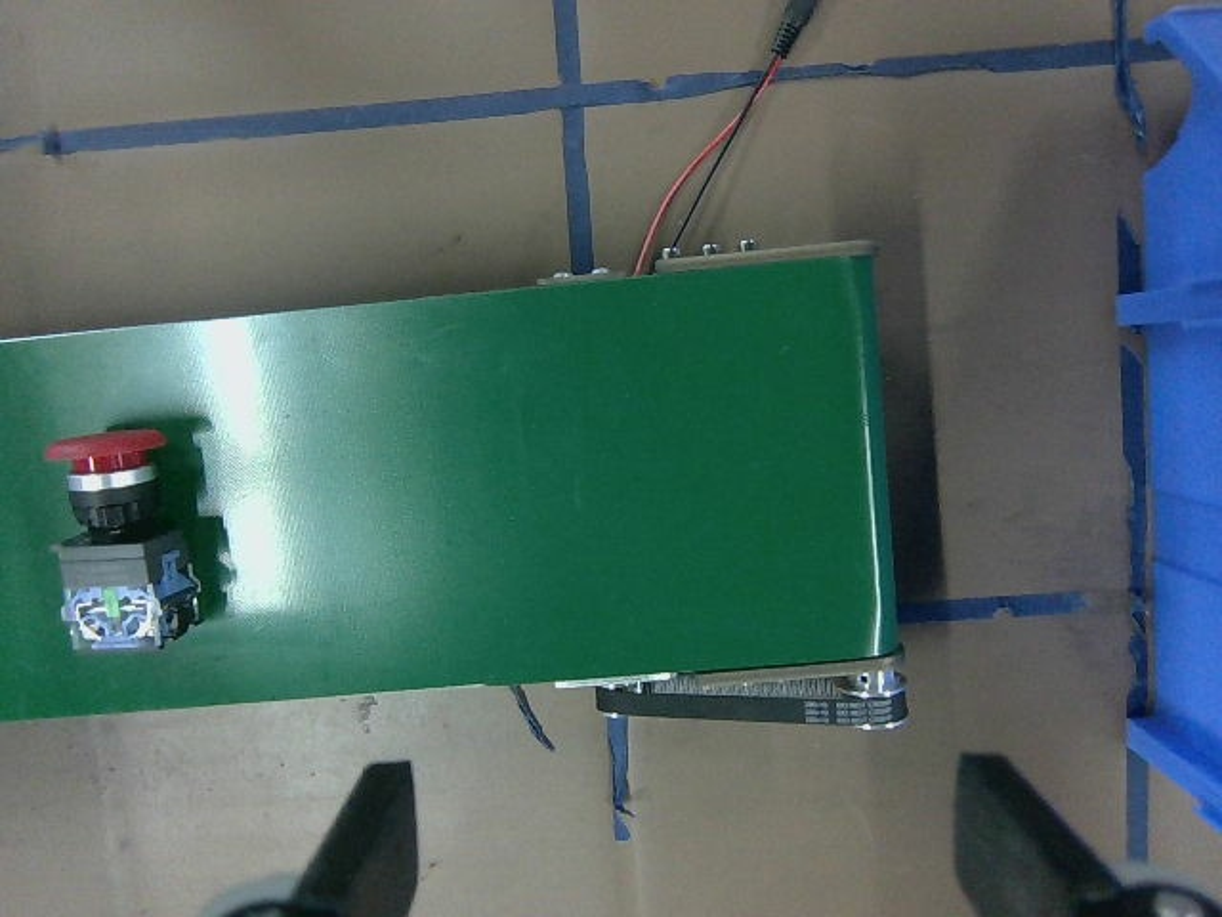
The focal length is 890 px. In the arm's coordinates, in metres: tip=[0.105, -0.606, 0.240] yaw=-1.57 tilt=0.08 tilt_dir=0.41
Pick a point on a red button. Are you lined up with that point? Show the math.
Red button: pixel (117, 449)
Going straight down, the gripper lands at: (663, 592)
Error right in the image ≈ -0.201 m
Error up in the image ≈ 0.059 m
Image right, in the arm's axes = (cos(yaw), sin(yaw)) = (cos(-1.57), sin(-1.57)) = (0.001, -1.000)
Image up, in the arm's axes = (-sin(yaw), cos(yaw)) = (1.000, 0.001)
Move = error right · image right + error up · image up = -0.201 · (0.001, -1.000) + 0.059 · (1.000, 0.001) = (0.059, 0.201) m
Goal = tip + move = (0.105, -0.606) + (0.059, 0.201) = (0.164, -0.405) m
Distance to move = √(0.059² + 0.201²) = 0.209 m
Lined up (within 0.02 m)? 0.209 ≥ 0.02, so no
